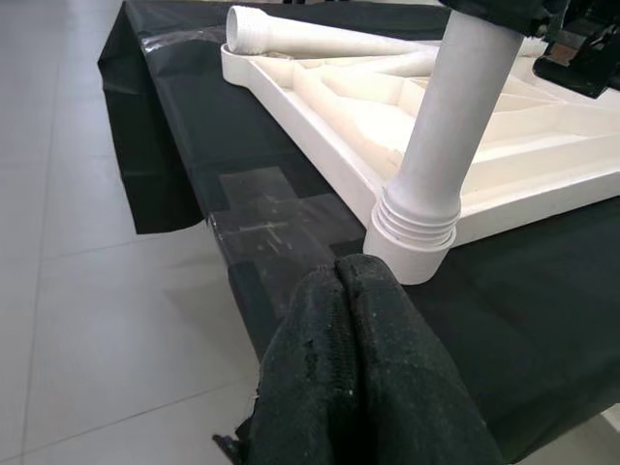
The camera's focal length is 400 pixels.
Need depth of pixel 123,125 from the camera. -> Around 31.1 in.
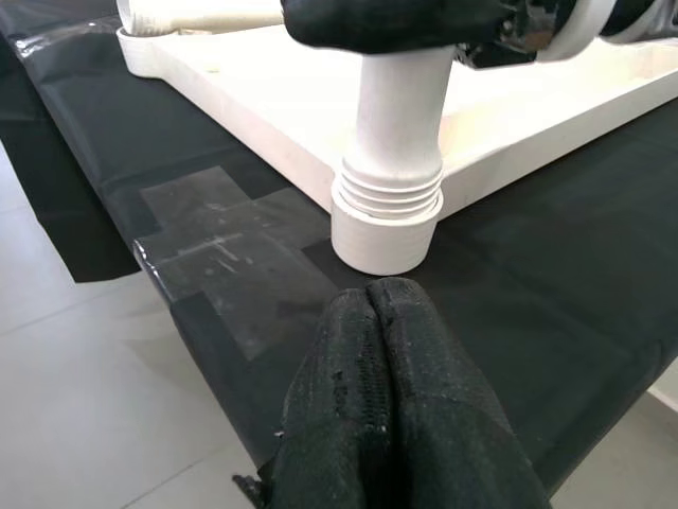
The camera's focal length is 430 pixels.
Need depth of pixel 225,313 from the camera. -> Around 7.8 in.
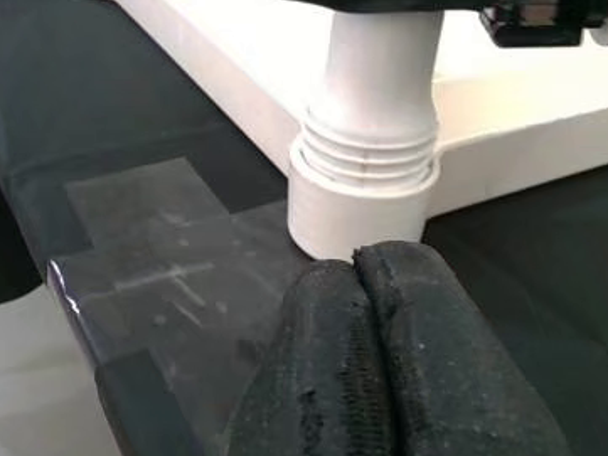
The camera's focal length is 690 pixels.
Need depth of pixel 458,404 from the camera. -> Around 2.5 in.
